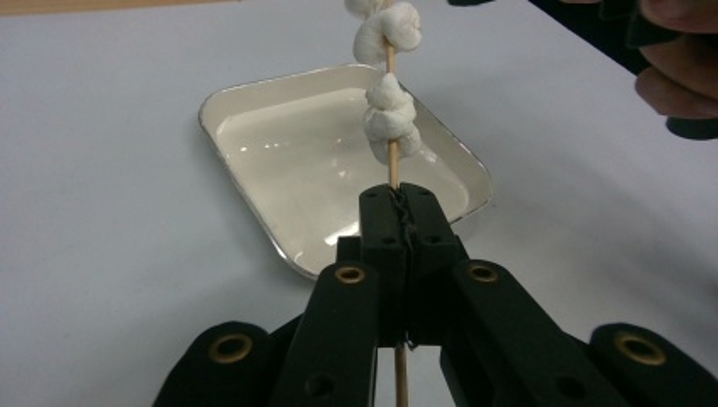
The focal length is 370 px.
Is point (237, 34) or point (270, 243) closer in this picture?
point (270, 243)

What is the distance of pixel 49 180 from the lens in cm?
19.2

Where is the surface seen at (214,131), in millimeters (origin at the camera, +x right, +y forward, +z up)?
(-92, 232, 46)

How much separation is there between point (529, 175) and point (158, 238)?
25.6 cm

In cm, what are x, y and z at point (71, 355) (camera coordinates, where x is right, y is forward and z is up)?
(-11.7, 14.8, -6.1)

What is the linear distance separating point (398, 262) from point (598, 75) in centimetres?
46.4

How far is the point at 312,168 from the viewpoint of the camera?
23.5cm

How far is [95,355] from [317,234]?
0.112 meters

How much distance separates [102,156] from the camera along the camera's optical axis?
20.7 centimetres

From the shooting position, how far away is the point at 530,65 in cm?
39.9

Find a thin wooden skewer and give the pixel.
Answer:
[393, 168]

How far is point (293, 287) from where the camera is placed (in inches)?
7.35

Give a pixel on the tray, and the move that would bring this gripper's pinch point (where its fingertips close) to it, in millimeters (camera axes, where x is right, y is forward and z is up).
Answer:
[246,102], offset (-86, 135, 76)

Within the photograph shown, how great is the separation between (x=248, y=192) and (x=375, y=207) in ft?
0.371

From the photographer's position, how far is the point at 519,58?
0.402 m

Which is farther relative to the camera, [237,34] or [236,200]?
[237,34]

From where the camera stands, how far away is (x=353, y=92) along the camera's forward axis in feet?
0.961

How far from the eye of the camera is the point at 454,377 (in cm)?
7.3

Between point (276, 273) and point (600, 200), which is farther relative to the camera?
point (600, 200)
